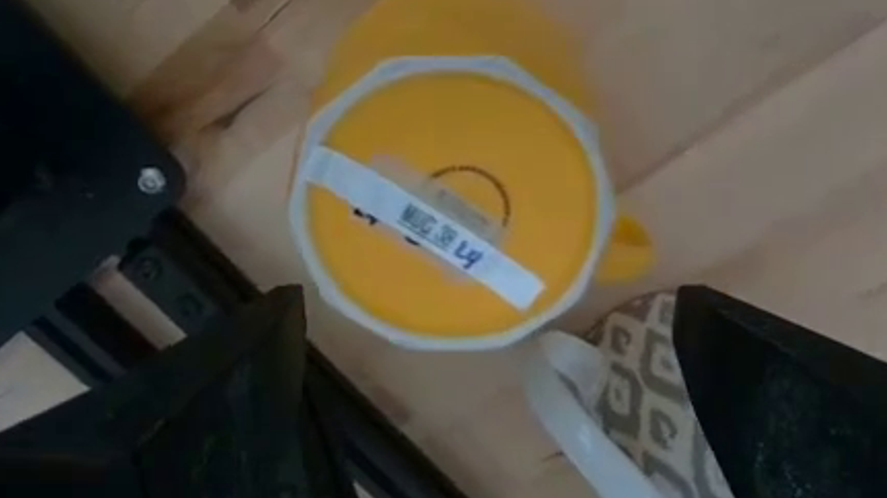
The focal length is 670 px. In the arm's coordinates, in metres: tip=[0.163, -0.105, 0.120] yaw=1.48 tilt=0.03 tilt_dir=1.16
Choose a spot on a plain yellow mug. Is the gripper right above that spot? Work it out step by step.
Plain yellow mug: at (445, 196)
Spot straight below the gripper: (480, 226)
Gap right in the picture ≈ -0.008 m
Gap up in the picture ≈ 0.006 m
Picture right, in the arm's axes = (cos(yaw), sin(yaw)) = (cos(1.48), sin(1.48)) = (0.091, 0.996)
Picture up, in the arm's axes = (-sin(yaw), cos(yaw)) = (-0.996, 0.091)
Move = gap right * picture right + gap up * picture up = -0.008 * (0.091, 0.996) + 0.006 * (-0.996, 0.091) = (-0.007, -0.007) m
Goal = tip + move = (0.163, -0.105) + (-0.007, -0.007) = (0.156, -0.112) m
Distance to move = sqrt((-0.007)^2 + (-0.007)^2) = 0.010 m
Lined up (within 0.02 m)? 0.010 < 0.02, so yes
